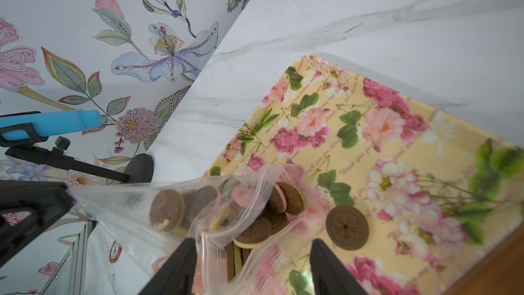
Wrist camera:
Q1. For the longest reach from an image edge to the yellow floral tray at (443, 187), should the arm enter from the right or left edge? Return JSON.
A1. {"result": "left"}

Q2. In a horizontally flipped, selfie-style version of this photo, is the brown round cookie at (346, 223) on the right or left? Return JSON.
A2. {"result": "left"}

